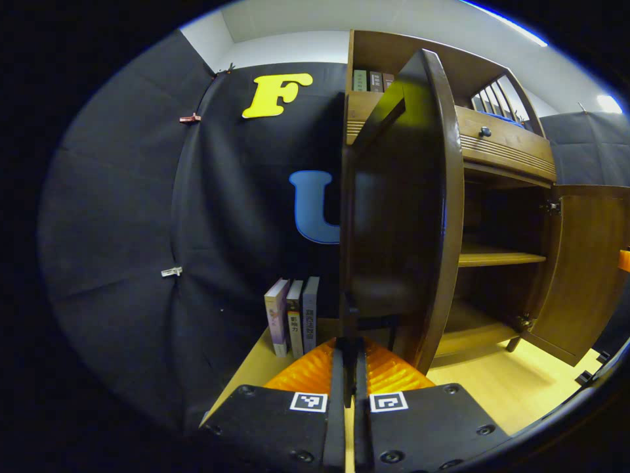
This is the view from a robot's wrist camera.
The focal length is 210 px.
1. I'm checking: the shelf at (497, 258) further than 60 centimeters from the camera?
no
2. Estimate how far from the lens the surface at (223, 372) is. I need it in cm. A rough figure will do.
85
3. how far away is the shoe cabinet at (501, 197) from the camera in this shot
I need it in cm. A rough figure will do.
52
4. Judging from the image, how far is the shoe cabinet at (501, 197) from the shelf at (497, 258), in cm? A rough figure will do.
37
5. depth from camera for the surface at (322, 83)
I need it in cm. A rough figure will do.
73
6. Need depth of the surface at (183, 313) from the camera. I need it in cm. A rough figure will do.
73
